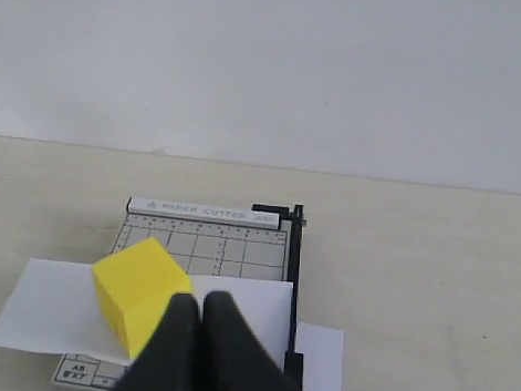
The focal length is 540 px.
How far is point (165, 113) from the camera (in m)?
0.698
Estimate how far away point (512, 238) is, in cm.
60.4
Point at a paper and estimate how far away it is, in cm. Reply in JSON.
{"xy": [50, 316], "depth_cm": 48.9}
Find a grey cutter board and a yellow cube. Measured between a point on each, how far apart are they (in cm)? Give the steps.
Grey cutter board: pixel (212, 240), depth: about 55.8 cm
Yellow cube: pixel (136, 280), depth: about 44.0 cm
Difference across the image: about 6.7 cm
Depth difference = 55.8 - 44.0 = 11.8 cm
Straight-line distance = sqrt(difference across the image^2 + depth difference^2) = sqrt(6.7^2 + 11.8^2) = 13.6 cm
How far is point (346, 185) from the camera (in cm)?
68.0
